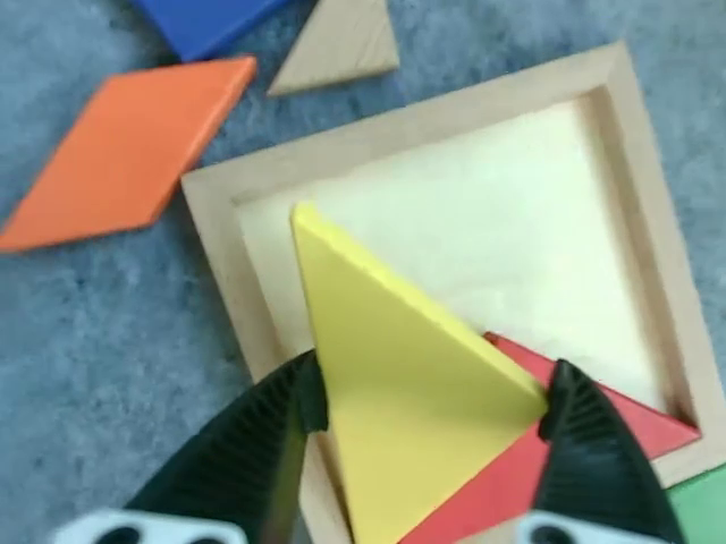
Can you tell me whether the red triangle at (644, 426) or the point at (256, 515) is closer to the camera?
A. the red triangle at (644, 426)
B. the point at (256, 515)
B
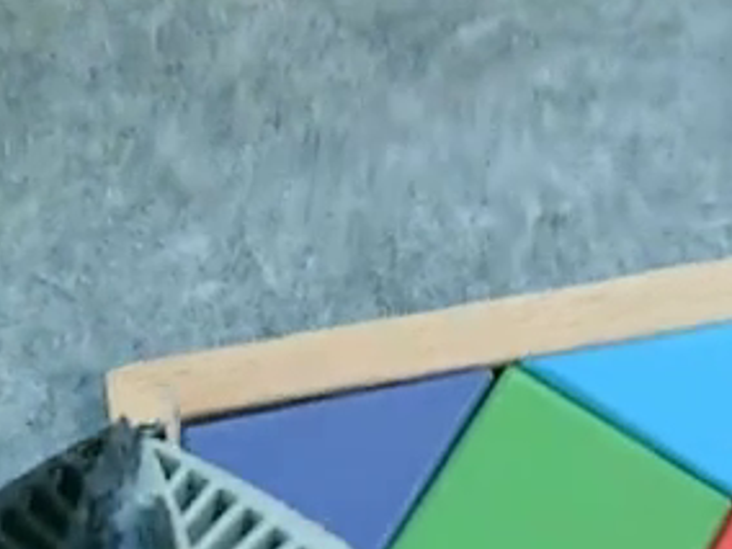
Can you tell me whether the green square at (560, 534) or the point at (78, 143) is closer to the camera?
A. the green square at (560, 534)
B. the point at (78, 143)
A
